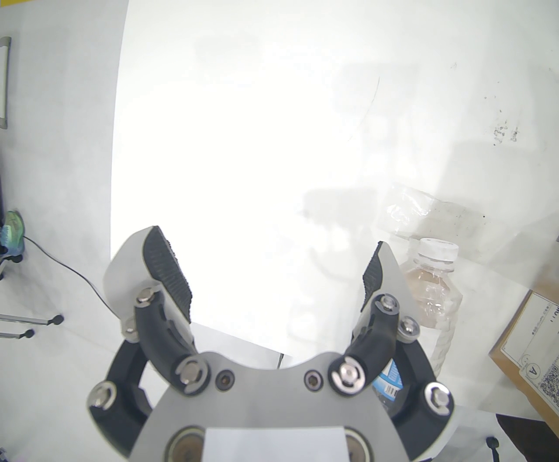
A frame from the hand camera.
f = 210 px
- Work out how far the spot at (110, 128) is from the camera's viewpoint. Report lengths in mm. Format: JSON
- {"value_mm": 923}
- For this image, determine the depth of the spot at (77, 63). Report lengths in mm. Format: JSON
- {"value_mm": 898}
- What's the distance to the spot at (225, 173) from the camera position in mm? Format: JSON
- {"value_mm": 231}
- Does the spot at (85, 388) fall at a range of less than 700 millimetres from the camera? Format: JSON
- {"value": false}
- which is deeper the spot at (237, 13) or the spot at (100, 186)
Format: JSON
- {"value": "spot at (100, 186)"}
- Length of the straight line joining the spot at (100, 186) and the spot at (77, 63) in mm? Format: JSON
- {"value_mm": 606}
- Depth of the spot at (466, 227) from the viewer in mm? Format: JSON
- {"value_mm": 196}
